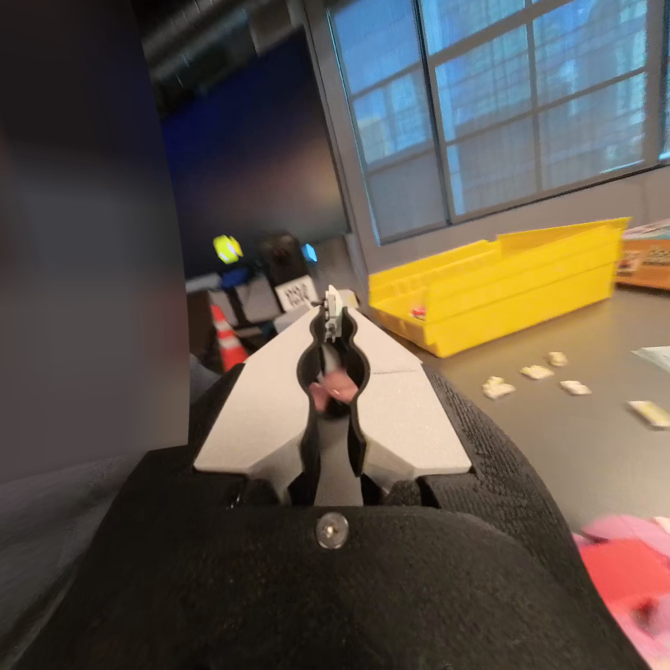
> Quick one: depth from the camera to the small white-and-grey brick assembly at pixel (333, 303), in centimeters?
14.0 centimeters
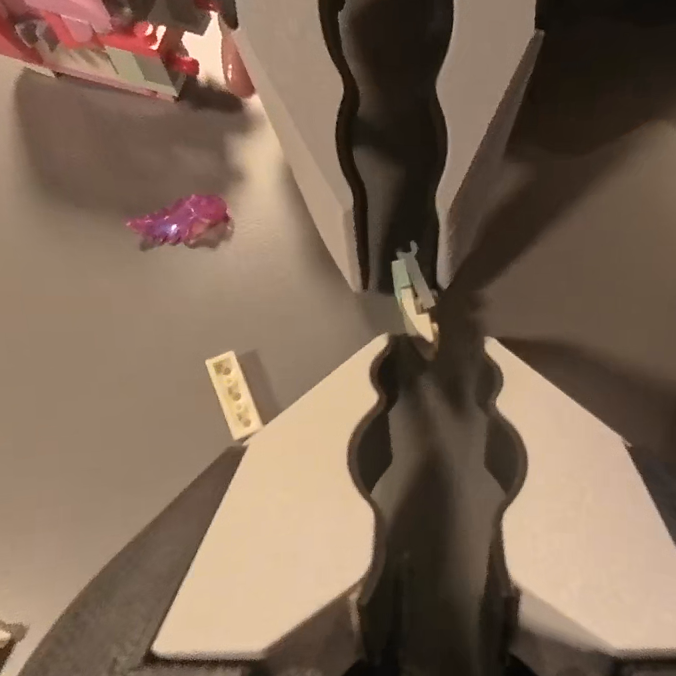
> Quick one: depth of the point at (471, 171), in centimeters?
13.1 centimeters
